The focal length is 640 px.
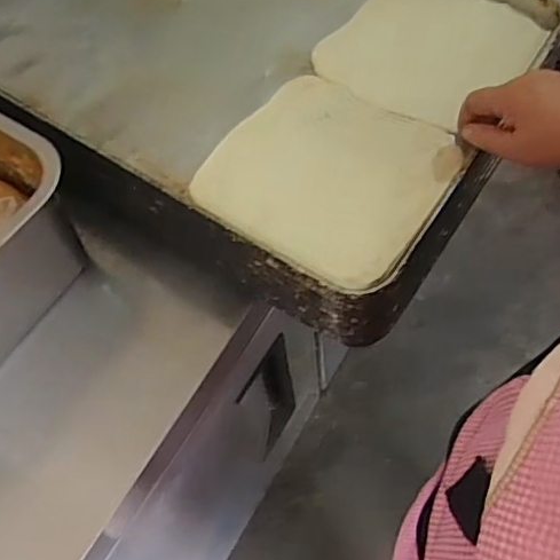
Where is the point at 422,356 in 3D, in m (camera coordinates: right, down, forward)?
(0.316, 0.167, 1.431)

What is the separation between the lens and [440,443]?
1.36 metres

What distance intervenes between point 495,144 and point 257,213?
206mm

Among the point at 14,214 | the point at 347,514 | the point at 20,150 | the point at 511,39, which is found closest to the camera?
the point at 14,214

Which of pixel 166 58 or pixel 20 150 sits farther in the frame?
pixel 166 58

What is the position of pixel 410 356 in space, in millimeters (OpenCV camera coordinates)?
(291, 168, 1437)

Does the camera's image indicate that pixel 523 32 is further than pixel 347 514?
No

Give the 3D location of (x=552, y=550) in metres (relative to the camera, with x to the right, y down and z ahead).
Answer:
(0.107, 0.105, 0.258)

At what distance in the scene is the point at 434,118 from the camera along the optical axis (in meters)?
0.60

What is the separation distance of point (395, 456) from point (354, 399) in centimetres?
14.2

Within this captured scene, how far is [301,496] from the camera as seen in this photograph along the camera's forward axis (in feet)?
4.39

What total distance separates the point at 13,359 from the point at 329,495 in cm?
87.6

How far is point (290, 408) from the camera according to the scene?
103.3 cm

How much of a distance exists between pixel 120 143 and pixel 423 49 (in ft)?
1.04

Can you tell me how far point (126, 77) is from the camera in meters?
0.62

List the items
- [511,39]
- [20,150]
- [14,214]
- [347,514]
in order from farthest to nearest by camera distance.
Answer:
1. [347,514]
2. [511,39]
3. [20,150]
4. [14,214]

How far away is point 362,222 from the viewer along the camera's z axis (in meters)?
0.54

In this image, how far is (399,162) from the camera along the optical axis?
1.882 ft

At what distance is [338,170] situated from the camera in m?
0.57

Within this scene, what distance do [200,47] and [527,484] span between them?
1.788 feet

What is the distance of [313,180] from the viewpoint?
22.34 inches

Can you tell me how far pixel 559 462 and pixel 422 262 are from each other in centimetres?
32.7

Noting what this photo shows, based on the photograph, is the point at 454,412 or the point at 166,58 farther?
the point at 454,412
